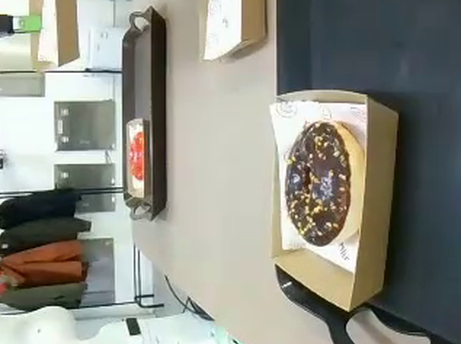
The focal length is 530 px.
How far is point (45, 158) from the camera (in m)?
4.036
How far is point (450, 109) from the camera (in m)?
0.286
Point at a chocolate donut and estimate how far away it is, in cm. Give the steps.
Pixel: (322, 185)
Endpoints: (324, 122), (324, 244)
Span in the image = 244 - 122 = 122 px
Physical span: about 8.9 cm
Depth = focal length * physical span / span in the image = 530 * 8.9 / 122 = 38.7 cm
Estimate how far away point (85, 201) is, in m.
4.214
